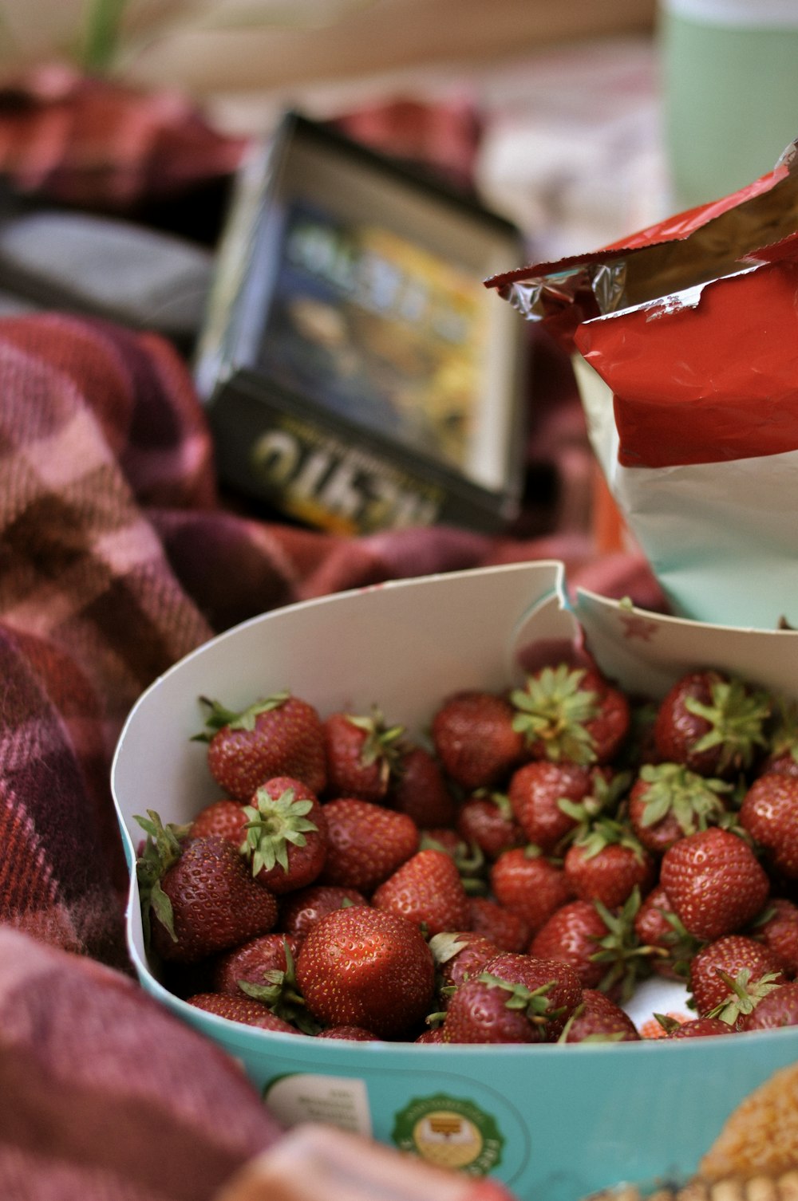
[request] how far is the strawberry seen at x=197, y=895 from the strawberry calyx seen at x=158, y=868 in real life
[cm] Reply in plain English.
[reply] The estimated distance from the strawberry seen at x=197, y=895 to the strawberry calyx seen at x=158, y=868 is 1.3 cm.
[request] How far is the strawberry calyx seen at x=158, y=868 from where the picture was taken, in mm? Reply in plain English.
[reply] In camera coordinates, the strawberry calyx seen at x=158, y=868 has a depth of 383 mm.
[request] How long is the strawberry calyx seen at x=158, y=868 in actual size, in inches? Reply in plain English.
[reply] The longest side of the strawberry calyx seen at x=158, y=868 is approximately 1.2 in.
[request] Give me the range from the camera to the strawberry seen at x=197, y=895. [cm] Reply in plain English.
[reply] The range from the camera to the strawberry seen at x=197, y=895 is 37.6 cm.
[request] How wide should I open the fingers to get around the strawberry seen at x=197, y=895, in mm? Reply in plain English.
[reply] Edge to edge, the strawberry seen at x=197, y=895 spans 29 mm.
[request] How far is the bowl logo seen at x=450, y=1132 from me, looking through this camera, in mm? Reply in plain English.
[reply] Seen from the camera, the bowl logo seen at x=450, y=1132 lies at a depth of 343 mm.
